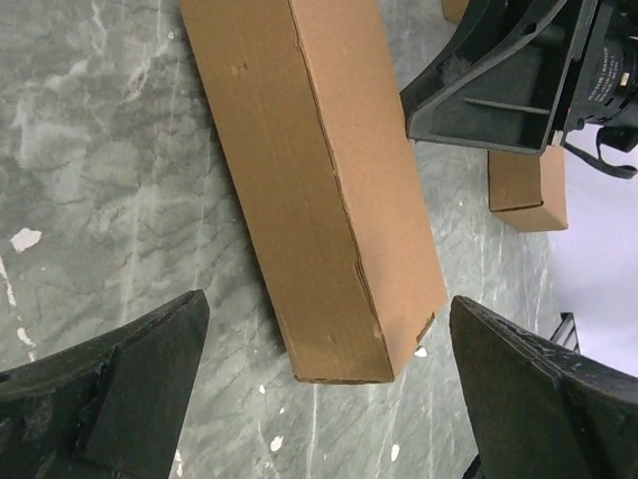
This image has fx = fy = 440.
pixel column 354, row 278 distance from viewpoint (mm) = 176
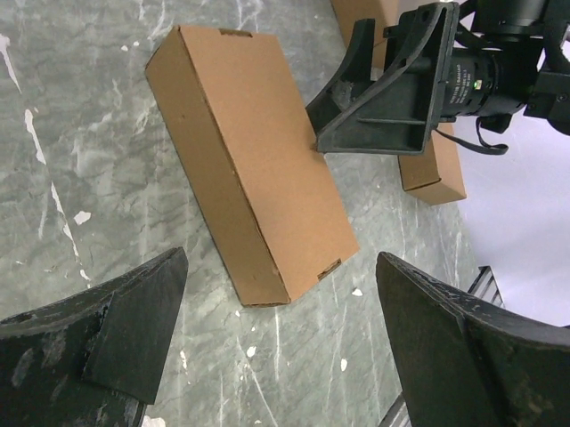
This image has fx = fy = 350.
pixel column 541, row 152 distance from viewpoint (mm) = 565
